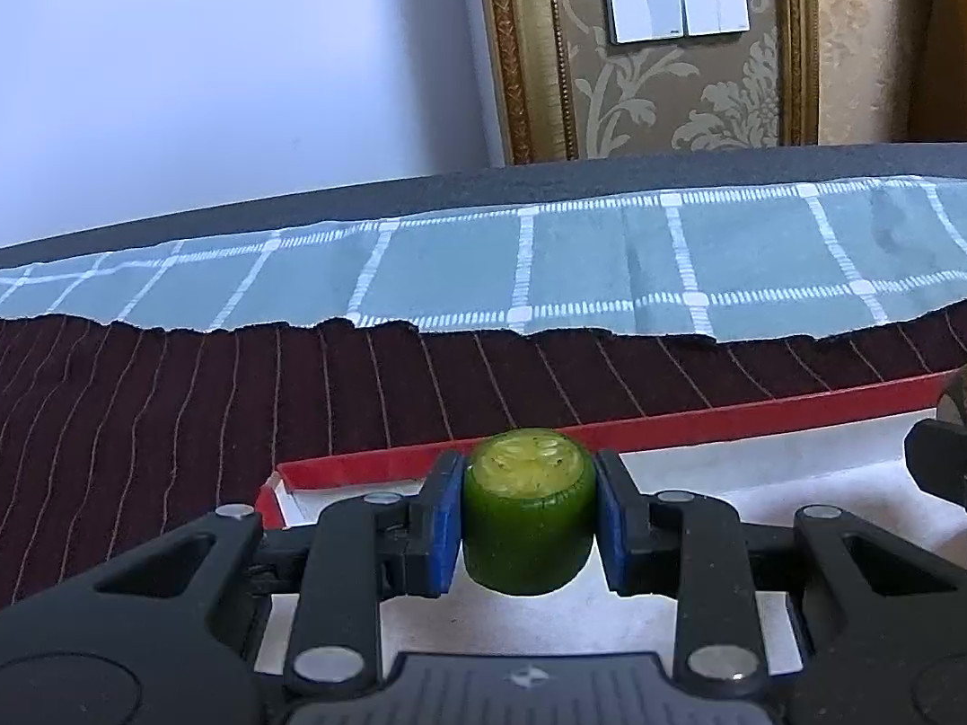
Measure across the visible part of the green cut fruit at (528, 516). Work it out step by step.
Actual span ~ 3.7 cm
Opposite edges: (528, 428), (528, 594)
Apparent span = 594 - 428 = 166 px
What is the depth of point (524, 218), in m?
0.423
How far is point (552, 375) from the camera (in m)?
0.287
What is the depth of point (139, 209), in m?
0.732
